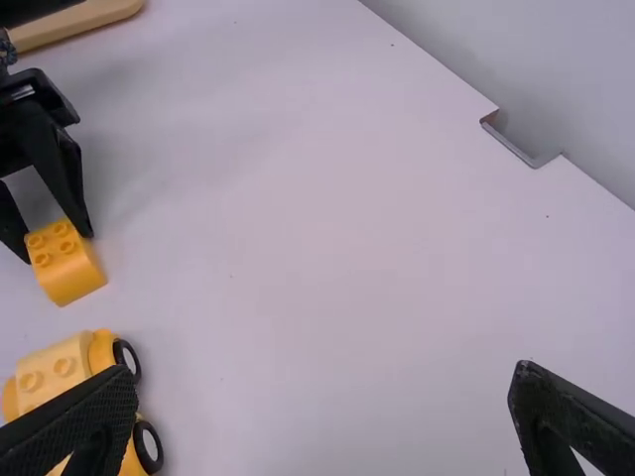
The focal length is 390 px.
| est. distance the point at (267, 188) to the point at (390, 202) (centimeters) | 9.4 |
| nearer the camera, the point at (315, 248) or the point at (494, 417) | point at (494, 417) |
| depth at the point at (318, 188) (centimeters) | 30.0 |
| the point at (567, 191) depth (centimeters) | 29.8 |
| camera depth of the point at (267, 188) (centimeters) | 30.0 |
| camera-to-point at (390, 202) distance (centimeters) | 29.3 |
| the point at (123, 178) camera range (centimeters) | 30.6 |
